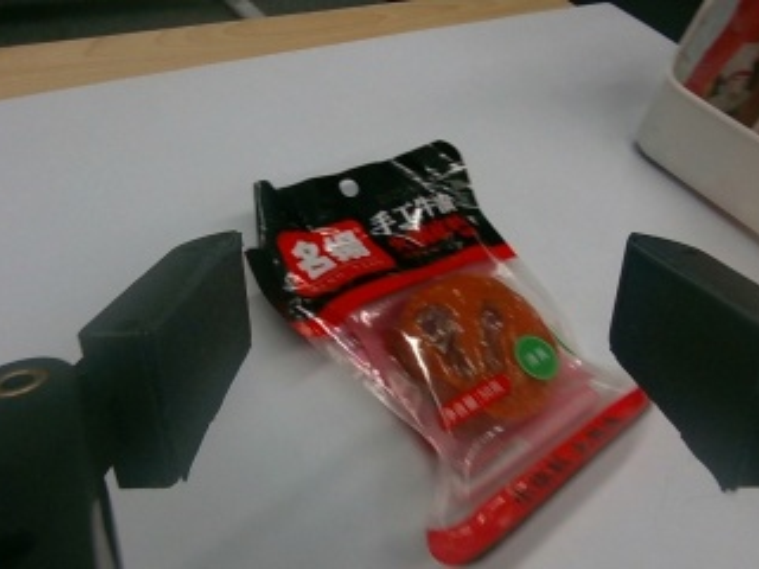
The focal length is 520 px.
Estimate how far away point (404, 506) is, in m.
0.161
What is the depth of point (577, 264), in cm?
25.4
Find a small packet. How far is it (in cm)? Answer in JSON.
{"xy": [392, 276], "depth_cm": 19.9}
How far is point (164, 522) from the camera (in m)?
0.142
